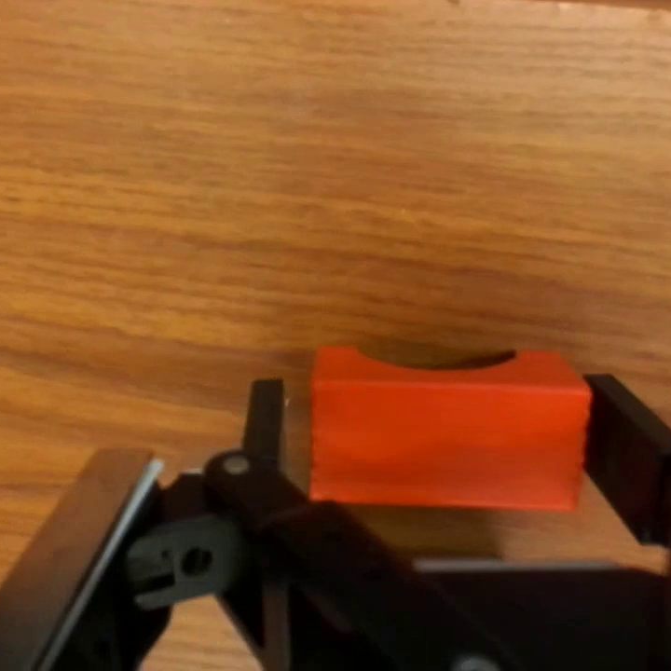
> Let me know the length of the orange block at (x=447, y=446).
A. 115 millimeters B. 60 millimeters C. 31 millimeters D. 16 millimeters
B
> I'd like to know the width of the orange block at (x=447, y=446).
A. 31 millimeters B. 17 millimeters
A
